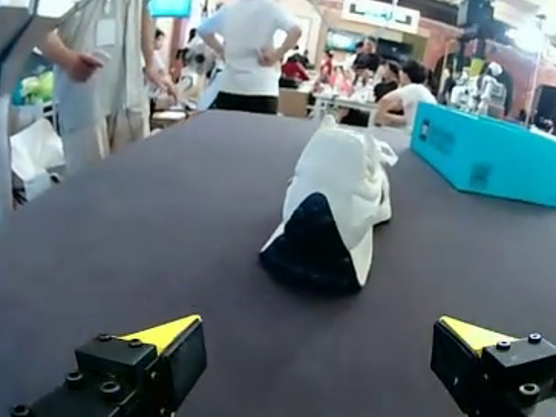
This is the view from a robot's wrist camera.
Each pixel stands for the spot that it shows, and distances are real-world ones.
The distance of the spot at pixel column 337, row 105 from the spot at pixel column 322, row 410 is about 2.78 metres.
Out of the spot at pixel column 218, row 135 and the spot at pixel column 322, row 410, closest to the camera is the spot at pixel column 322, row 410.
The spot at pixel column 515, row 95 appears at a camera distance of 4.44 metres.
In this image, the depth of the spot at pixel column 255, row 13 is roughly 1.53 metres.
Measured from the camera, the spot at pixel column 337, row 105 is 2.69 metres away.
Between the spot at pixel column 248, row 80 and the spot at pixel column 506, row 302, the object deeper in the scene is the spot at pixel column 248, row 80.
